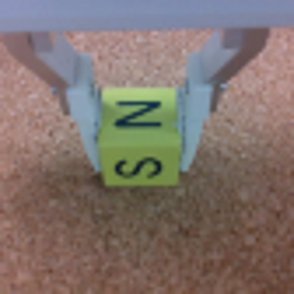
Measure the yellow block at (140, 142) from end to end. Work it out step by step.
Actual size ≈ 4.6 cm
Edge pixels: (140, 89), (140, 183)
Size in the image = 183 − 89 = 94 px
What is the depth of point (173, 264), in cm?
15.5
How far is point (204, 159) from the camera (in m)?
0.188
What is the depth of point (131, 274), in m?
0.153
